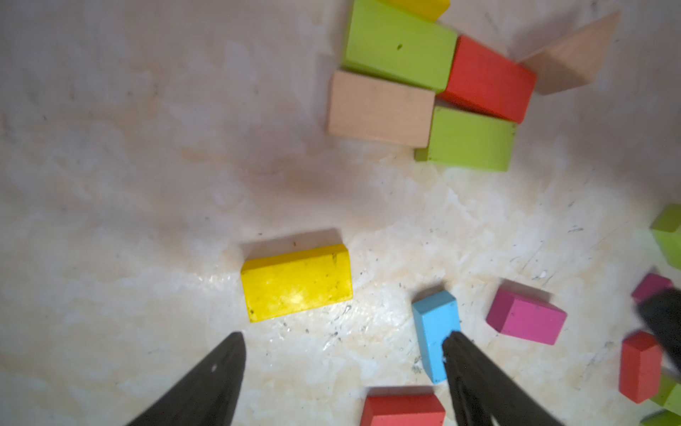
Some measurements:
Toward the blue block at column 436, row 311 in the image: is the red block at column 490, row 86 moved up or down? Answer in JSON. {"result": "down"}
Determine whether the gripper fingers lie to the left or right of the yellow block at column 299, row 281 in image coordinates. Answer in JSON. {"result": "right"}
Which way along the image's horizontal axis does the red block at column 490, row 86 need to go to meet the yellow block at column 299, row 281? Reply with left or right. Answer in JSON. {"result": "left"}
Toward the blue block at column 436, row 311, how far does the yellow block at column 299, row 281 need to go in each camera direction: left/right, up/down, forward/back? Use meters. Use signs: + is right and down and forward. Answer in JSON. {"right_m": 0.088, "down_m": 0.027, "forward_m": 0.028}
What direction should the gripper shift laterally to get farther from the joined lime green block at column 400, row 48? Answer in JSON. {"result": "left"}
